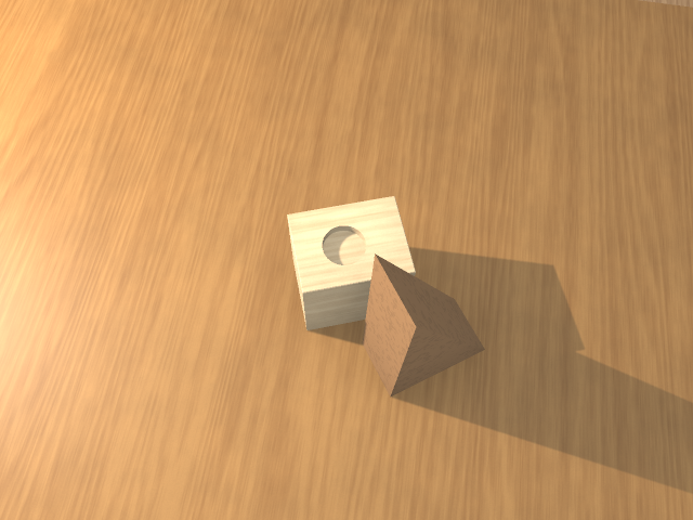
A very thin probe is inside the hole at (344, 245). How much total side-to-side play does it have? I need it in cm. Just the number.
2.8
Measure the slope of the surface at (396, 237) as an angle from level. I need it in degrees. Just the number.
0
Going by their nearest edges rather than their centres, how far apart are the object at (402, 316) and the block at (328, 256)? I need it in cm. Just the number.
0.8
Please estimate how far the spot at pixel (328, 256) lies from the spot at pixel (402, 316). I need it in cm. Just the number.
10.4
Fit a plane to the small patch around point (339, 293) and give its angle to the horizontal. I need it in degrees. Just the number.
90
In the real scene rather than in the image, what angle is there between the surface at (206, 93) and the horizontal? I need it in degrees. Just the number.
0
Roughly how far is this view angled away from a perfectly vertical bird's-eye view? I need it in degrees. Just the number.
25
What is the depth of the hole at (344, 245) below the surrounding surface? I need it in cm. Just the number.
0.7
